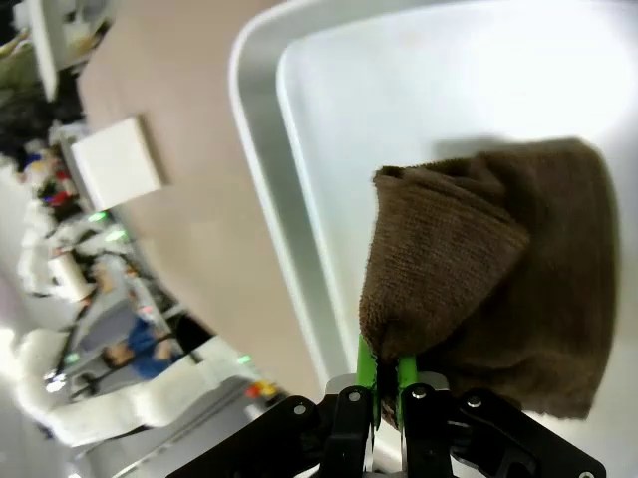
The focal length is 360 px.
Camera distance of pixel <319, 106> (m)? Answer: Around 0.194 m
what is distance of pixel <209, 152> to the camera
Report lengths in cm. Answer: Around 32.4 cm
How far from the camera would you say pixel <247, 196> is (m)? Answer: Around 0.310 m
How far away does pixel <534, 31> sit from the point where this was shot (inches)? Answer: Around 3.7 in
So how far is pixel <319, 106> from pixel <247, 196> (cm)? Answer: Around 13.5 cm
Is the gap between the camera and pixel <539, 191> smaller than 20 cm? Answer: Yes
